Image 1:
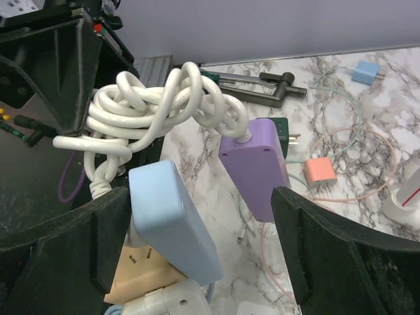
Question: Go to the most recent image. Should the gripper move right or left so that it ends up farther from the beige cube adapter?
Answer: right

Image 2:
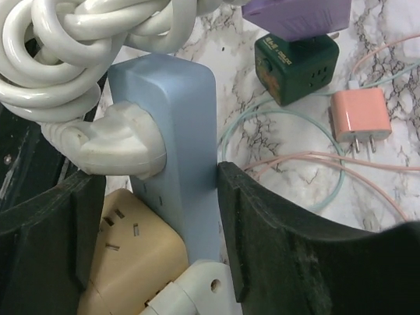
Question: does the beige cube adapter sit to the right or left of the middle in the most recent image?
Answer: left

